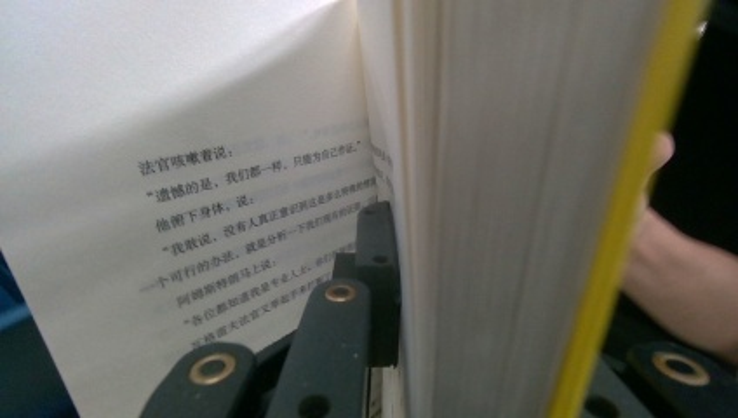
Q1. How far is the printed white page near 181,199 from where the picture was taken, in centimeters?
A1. About 10.0 centimeters.

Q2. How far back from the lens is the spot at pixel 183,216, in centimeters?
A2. About 10.1 centimeters.

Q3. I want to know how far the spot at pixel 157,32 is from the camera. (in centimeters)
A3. About 9.2 centimeters.

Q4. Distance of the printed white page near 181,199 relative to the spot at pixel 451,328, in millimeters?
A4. About 77 millimeters.

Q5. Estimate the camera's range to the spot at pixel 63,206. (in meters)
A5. About 0.086 meters.

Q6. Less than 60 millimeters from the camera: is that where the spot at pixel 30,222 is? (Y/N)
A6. N.

